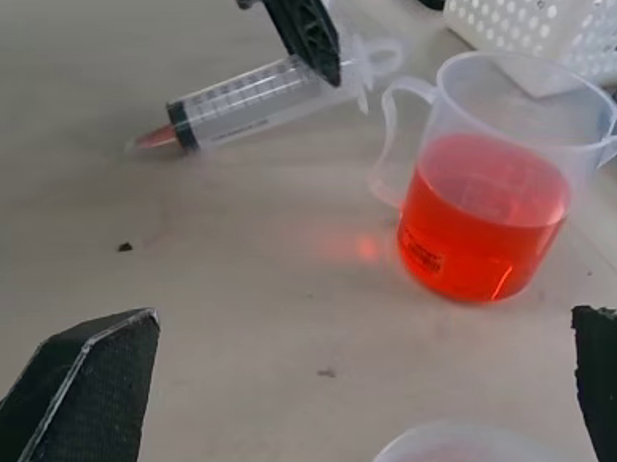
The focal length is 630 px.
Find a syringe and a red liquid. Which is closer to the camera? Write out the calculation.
Syringe: at (279, 93), depth ≈ 38.3 cm
Red liquid: at (485, 209), depth ≈ 29.9 cm
Comparison: 29.9 < 38.3
Closer: red liquid
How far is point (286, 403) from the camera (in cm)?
27.9
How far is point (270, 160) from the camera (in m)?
0.397
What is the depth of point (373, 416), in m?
0.280
